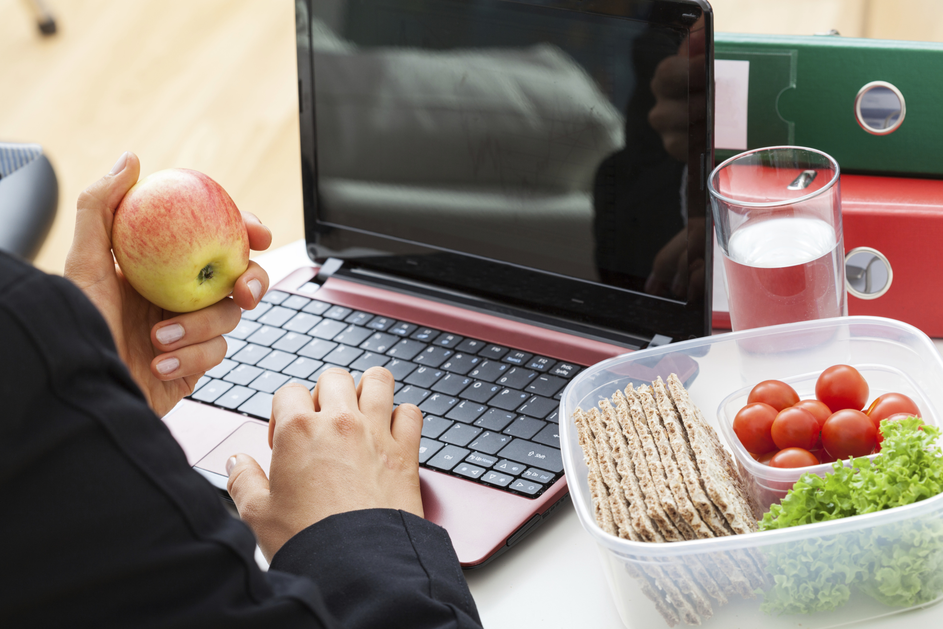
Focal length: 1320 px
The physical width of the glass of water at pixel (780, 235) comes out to 7.4 centimetres.
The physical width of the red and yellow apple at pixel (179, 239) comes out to 7.5 centimetres.
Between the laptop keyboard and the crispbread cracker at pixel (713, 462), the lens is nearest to the crispbread cracker.
